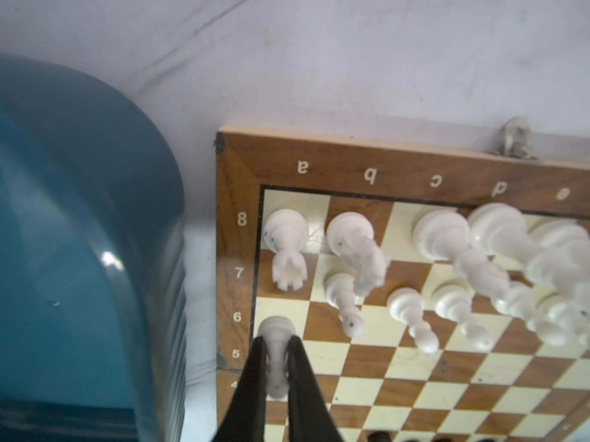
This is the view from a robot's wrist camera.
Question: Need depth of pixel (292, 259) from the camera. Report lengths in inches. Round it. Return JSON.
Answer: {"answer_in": 3}

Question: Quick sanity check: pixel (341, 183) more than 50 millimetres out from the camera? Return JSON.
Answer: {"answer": true}

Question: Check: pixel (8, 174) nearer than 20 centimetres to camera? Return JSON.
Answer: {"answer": true}

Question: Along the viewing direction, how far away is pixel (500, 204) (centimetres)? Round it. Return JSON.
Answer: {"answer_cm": 10}

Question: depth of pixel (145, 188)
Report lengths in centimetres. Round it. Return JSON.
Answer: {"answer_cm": 6}

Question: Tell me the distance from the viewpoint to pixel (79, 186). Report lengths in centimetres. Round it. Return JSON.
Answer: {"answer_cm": 4}

